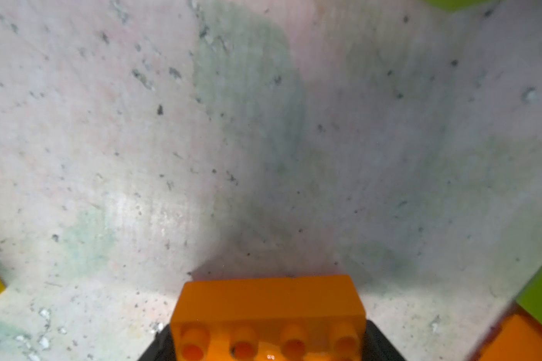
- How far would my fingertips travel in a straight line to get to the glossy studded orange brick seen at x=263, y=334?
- 1.3 centimeters
